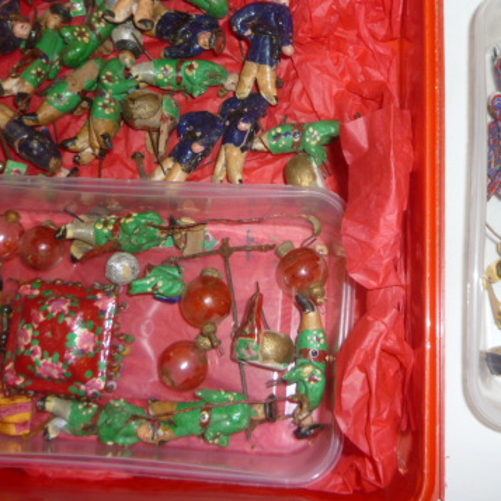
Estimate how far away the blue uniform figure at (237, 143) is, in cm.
34.3
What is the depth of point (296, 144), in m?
0.33
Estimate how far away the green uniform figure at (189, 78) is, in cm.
34.5
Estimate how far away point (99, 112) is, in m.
0.34
